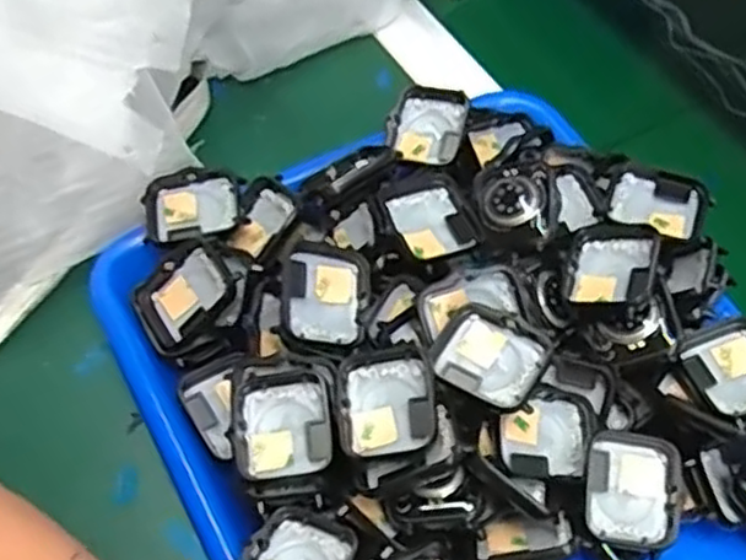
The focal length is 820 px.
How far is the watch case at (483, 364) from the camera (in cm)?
32.1
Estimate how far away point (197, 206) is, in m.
0.37
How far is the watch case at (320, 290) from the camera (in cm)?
33.8
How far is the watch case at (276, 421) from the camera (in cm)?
31.6
